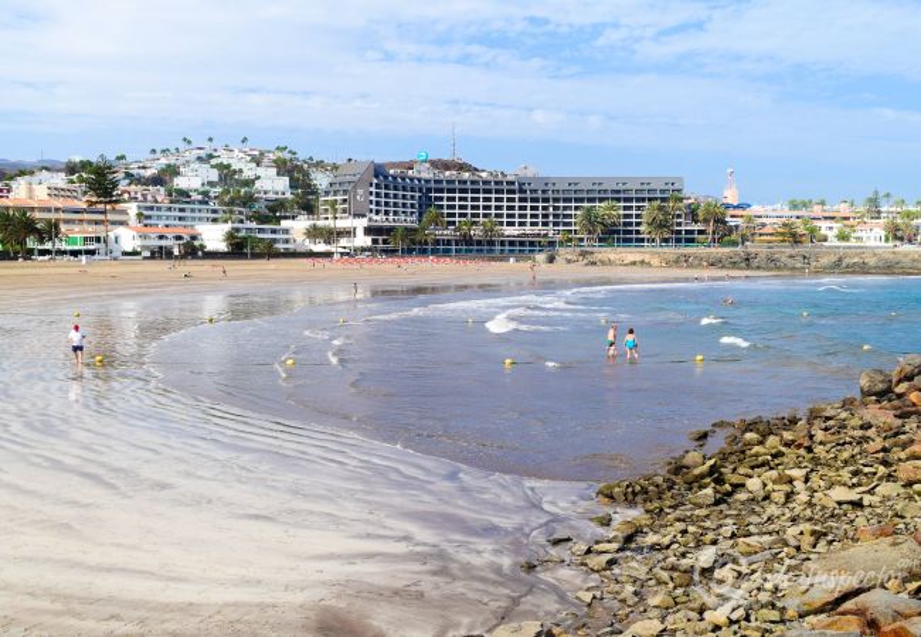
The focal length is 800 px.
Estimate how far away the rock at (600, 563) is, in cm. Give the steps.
Endpoints: (585, 563), (616, 560)
Actual size ≈ 34.8 cm
Apparent size = √((616 - 585)² + (563 - 560)²) = 31 px
Depth = focal length · actual size / apparent size = 800 · 34.8 / 31 = 898.1 cm
